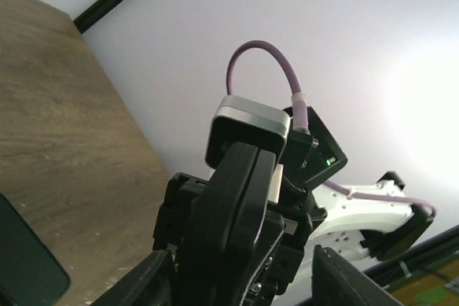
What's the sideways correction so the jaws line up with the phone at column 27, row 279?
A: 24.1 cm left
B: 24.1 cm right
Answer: A: 24.1 cm left
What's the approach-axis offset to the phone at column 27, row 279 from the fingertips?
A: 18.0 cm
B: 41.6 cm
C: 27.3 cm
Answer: A: 18.0 cm
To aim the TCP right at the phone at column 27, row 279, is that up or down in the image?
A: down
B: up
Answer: A: down
